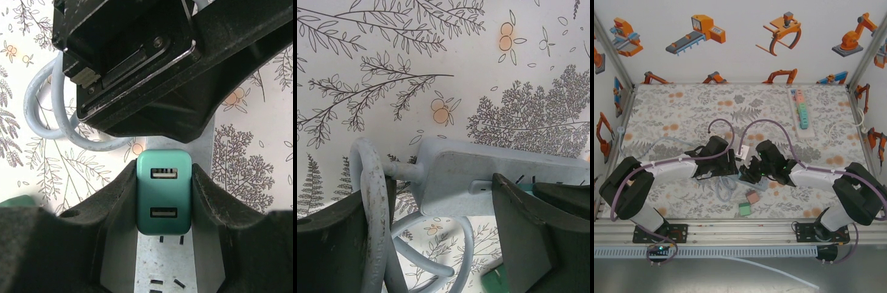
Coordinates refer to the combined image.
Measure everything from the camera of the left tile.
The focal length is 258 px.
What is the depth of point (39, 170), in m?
0.20
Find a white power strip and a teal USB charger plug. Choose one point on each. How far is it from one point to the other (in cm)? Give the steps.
White power strip: at (155, 267), depth ≈ 16.2 cm
Teal USB charger plug: at (163, 192), depth ≈ 11.8 cm
Gap in the image plane ≈ 5.8 cm
Depth gap = 16.2 − 11.8 = 4.4 cm
Distance = √(gap in the image plane² + depth gap²) = √(5.8² + 4.4²) = 7.3 cm
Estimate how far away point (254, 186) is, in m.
0.19
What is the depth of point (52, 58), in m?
0.20
